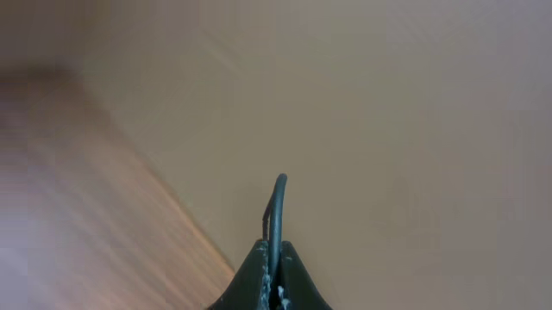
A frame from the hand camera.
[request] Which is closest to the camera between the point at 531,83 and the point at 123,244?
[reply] the point at 531,83
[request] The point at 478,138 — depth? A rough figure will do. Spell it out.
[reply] twenty-four centimetres
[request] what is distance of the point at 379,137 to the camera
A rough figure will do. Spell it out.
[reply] twenty-eight centimetres
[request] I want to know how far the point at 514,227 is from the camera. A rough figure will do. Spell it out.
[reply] twenty-six centimetres
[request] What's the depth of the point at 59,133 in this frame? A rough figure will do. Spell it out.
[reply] forty centimetres
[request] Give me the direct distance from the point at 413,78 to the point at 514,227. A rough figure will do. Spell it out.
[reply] seventeen centimetres
